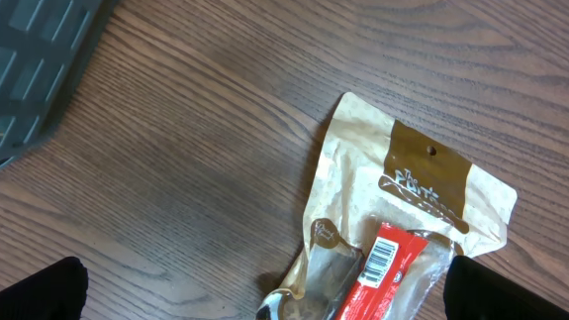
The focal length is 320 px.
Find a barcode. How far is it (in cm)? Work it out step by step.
Location: (385, 247)
Edges: (369, 285), (389, 240)
Span in the image = √((389 − 369)² + (285 − 240)²) = 49 px
Actual span ≈ 3.2 cm
Depth = focal length × actual span ÷ span in the image = 320 × 3.2 ÷ 49 = 20.9 cm
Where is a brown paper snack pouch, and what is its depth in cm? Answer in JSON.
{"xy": [393, 179], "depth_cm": 21.2}
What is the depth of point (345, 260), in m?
0.235
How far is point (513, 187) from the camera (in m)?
0.246
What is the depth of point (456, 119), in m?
0.242
